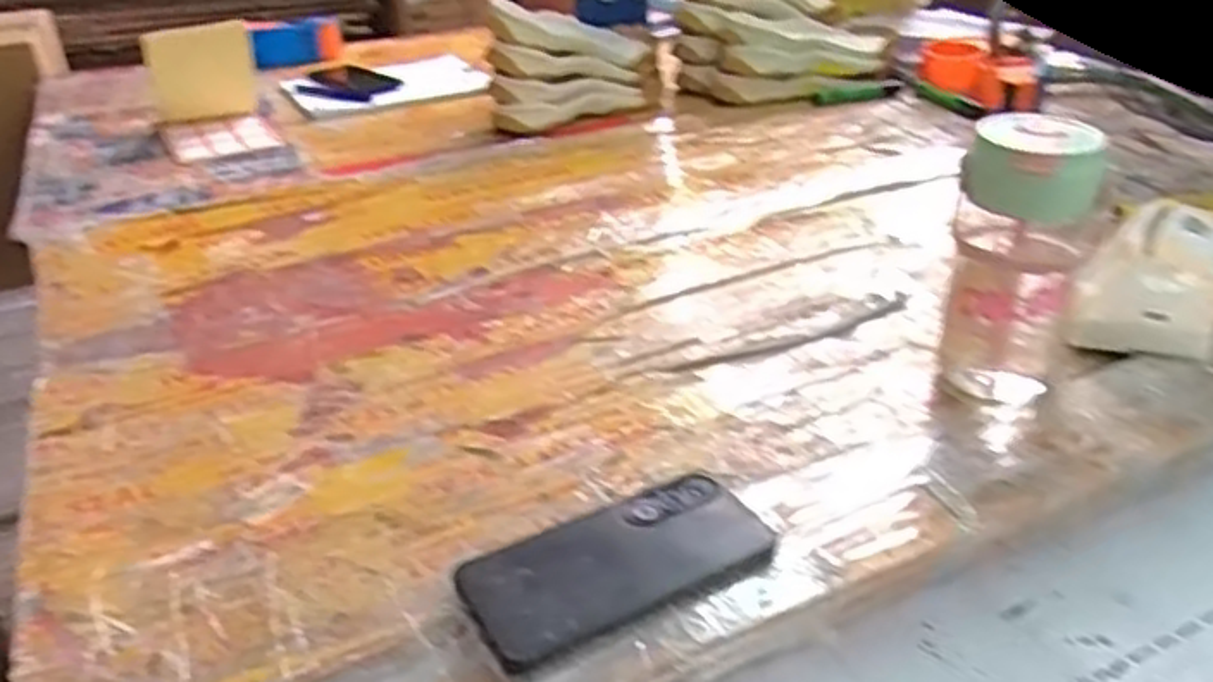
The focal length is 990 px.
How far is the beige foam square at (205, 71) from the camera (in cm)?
121.2
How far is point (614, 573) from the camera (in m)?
0.526
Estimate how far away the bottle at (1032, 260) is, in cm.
66.0
